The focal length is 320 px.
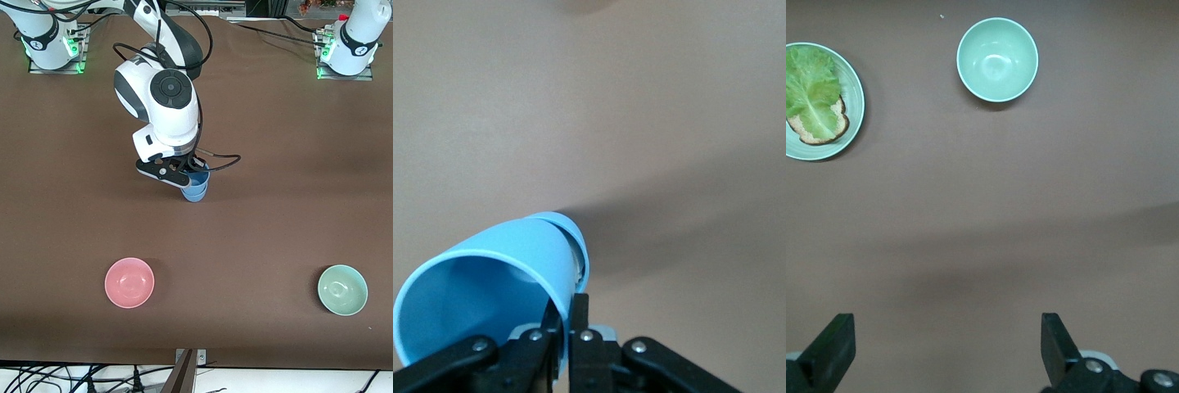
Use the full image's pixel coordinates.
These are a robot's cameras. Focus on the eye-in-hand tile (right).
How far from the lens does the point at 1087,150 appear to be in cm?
60.3

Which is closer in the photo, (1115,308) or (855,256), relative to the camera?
(855,256)

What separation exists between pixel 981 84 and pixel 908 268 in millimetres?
367

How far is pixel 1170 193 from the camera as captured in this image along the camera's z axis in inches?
24.52

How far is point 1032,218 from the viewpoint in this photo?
1.997 feet

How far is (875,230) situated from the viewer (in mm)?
591

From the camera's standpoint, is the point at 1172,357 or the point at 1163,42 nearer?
the point at 1163,42

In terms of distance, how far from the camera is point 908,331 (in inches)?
24.17

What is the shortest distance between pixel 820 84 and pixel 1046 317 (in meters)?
0.550

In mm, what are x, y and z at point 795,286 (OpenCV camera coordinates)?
(-361, 175, 591)

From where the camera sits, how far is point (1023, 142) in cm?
59.4

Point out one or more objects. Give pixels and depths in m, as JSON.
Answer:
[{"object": "green bowl", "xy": [998, 60], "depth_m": 0.564}]

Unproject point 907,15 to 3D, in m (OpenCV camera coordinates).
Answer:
(-0.134, -0.321, 0.559)

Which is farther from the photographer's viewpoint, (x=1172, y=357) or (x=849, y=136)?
(x=1172, y=357)

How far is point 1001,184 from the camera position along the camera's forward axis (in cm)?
59.8

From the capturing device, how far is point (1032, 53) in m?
0.539

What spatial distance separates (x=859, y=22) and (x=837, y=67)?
0.091 metres

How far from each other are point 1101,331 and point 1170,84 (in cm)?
49.2
